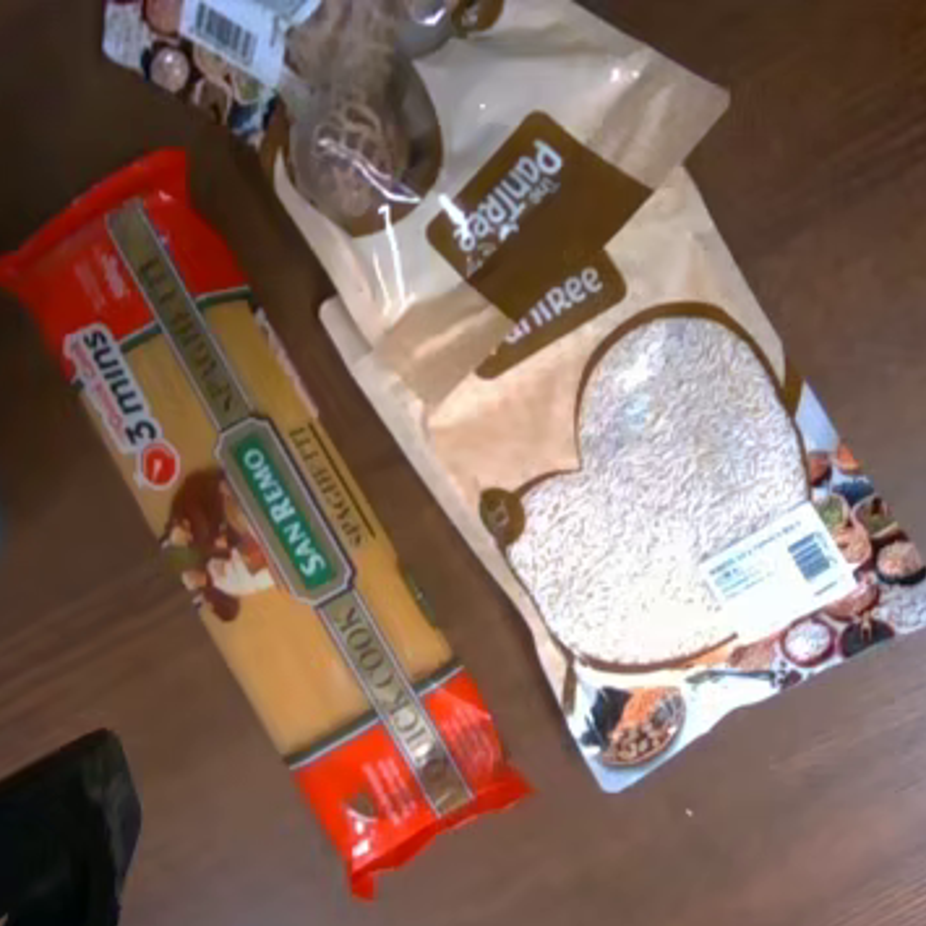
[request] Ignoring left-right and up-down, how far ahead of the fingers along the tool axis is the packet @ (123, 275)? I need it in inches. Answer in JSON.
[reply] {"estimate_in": 10.7}
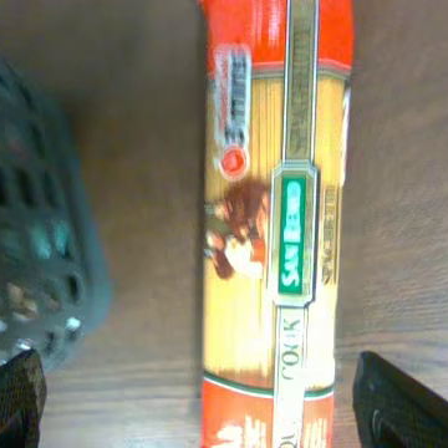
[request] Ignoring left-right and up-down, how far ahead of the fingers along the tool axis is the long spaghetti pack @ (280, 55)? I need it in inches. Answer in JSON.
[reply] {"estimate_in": 6.3}
